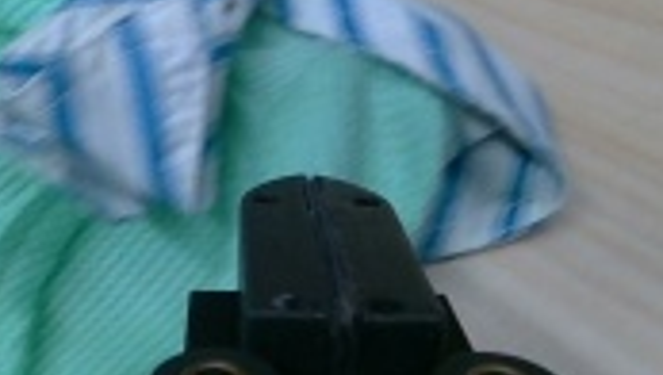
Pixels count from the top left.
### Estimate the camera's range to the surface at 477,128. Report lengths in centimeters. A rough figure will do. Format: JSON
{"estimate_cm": 17}

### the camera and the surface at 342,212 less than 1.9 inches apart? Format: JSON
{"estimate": false}

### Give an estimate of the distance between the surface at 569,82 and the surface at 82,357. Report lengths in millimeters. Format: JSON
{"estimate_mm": 116}

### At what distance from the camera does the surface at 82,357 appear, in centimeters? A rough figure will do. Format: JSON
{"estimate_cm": 12}

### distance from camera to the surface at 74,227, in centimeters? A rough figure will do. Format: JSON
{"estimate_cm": 15}

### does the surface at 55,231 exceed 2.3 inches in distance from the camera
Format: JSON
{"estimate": true}

